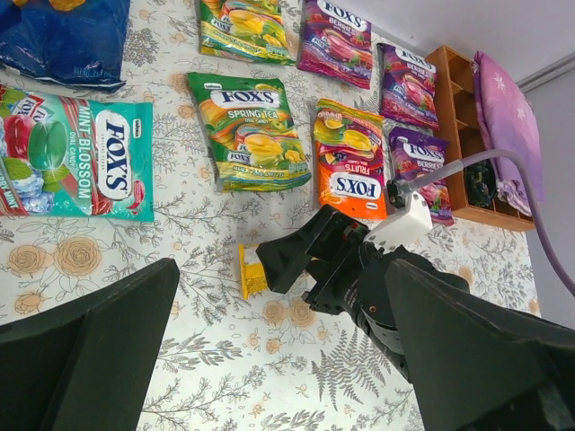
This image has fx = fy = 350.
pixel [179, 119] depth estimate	42.4 cm
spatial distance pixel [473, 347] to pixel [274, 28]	53.3 cm
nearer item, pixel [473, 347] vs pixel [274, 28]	Pixel [473, 347]
